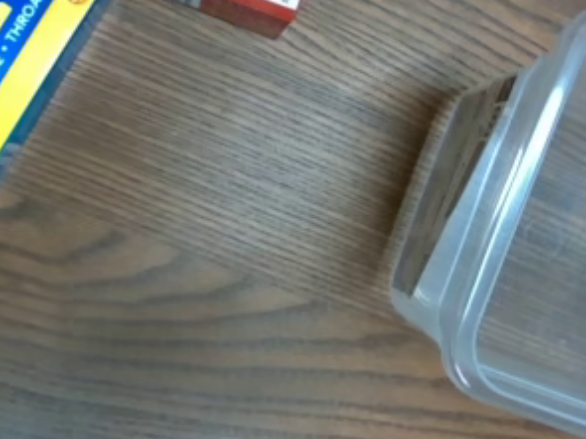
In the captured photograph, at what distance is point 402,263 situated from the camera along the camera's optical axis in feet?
0.984

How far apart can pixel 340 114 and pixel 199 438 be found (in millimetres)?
160

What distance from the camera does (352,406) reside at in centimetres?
30.2

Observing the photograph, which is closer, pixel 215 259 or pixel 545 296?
pixel 215 259

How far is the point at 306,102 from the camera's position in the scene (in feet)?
0.947

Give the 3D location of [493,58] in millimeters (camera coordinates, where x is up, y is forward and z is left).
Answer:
(73, 304, -91)

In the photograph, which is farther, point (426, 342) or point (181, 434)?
point (426, 342)

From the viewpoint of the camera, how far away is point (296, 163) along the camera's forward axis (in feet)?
0.950

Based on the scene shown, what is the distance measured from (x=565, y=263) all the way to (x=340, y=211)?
0.379 ft

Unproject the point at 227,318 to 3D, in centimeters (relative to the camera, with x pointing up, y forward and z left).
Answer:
(-4.5, 28.8, 3.0)

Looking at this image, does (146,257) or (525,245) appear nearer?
(146,257)

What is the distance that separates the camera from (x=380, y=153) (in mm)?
297

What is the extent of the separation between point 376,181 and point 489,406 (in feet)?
0.411

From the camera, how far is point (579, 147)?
0.315 metres

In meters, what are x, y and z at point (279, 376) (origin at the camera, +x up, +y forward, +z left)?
(-0.073, 0.294, 0.007)

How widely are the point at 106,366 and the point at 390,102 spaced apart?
0.173 meters

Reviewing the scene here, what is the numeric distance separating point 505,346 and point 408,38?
152 mm

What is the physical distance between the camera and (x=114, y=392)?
0.918ft

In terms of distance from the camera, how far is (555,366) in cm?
32.0

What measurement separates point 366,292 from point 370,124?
0.251ft

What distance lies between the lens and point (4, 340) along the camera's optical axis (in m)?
0.270
